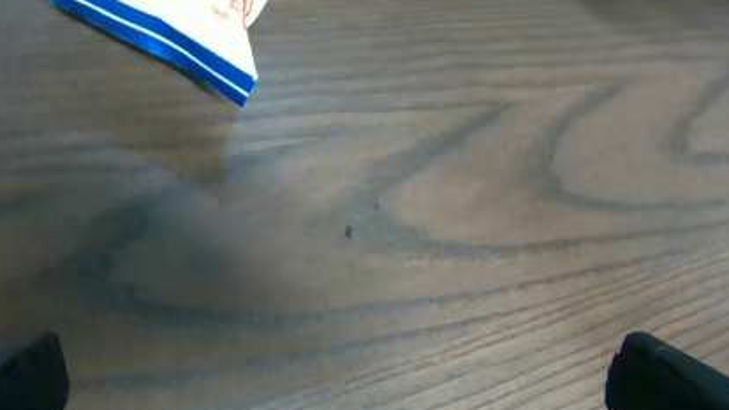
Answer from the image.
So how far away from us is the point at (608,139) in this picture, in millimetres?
307
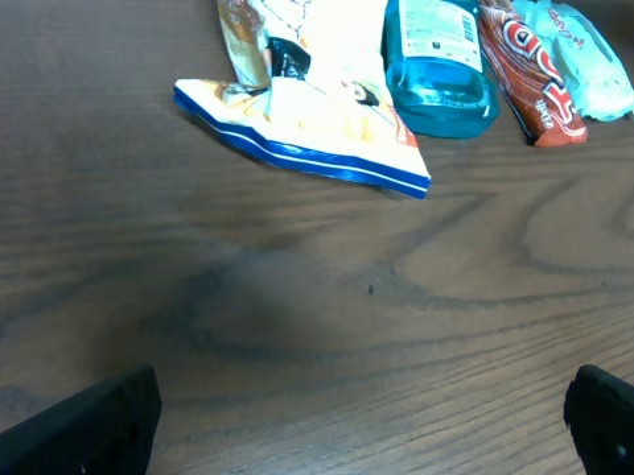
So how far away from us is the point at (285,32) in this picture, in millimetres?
201
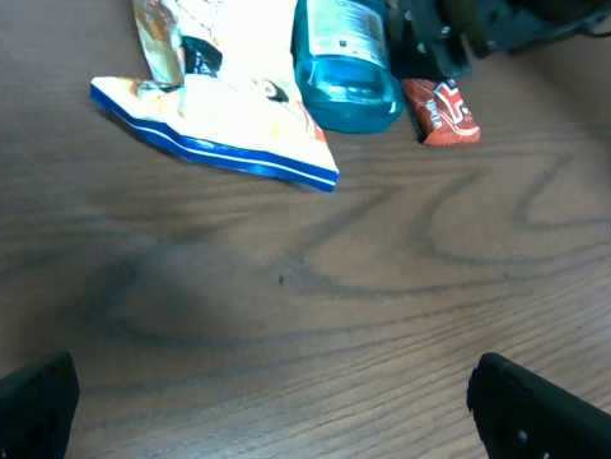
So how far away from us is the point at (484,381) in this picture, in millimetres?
94
